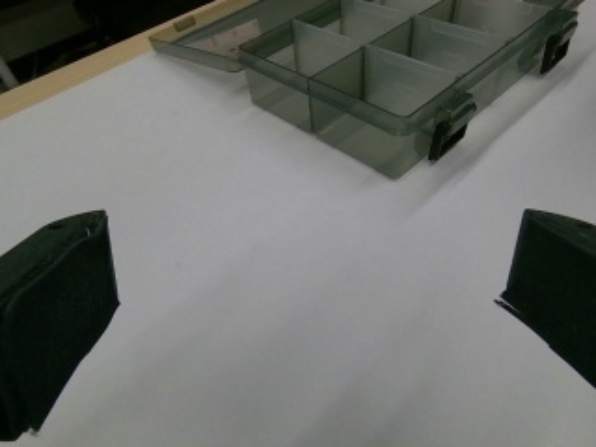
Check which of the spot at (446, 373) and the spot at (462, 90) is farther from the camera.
The spot at (462, 90).
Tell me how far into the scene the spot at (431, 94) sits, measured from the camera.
About 228 mm.
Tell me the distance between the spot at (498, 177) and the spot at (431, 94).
About 59 mm.
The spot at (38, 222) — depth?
About 226 mm.
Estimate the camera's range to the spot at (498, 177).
About 217 mm.
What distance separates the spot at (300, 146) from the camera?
About 250 mm.
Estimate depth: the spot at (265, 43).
About 267 mm.
